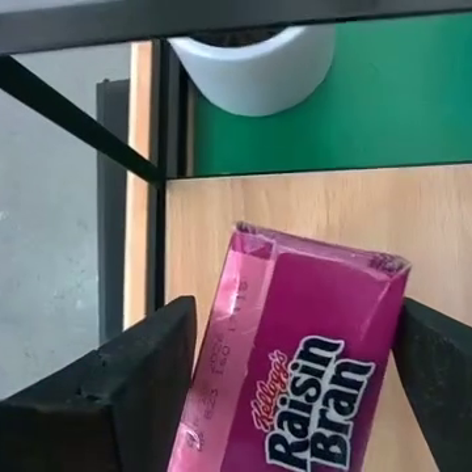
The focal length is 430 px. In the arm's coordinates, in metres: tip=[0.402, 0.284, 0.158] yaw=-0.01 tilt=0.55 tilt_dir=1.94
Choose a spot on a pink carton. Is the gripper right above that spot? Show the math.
Pink carton: pixel (306, 342)
Spot straight below the gripper: (294, 313)
Error right in the picture ≈ 0.004 m
Error up in the picture ≈ -0.006 m
Picture right, in the arm's axes = (cos(yaw), sin(yaw)) = (cos(-0.01), sin(-0.01)) = (1.000, -0.010)
Picture up, in the arm's axes = (-sin(yaw), cos(yaw)) = (0.010, 1.000)
Move = error right × picture right + error up × picture up = 0.004 × (1.000, -0.010) + (-0.006) × (0.010, 1.000) = (0.004, -0.006) m
Target = tip + move = (0.402, 0.284) + (0.004, -0.006) = (0.406, 0.278) m
Distance to move = √(0.004² + (-0.006)²) = 0.007 m
Lined up (within 0.02 m)? 0.007 < 0.02, so yes
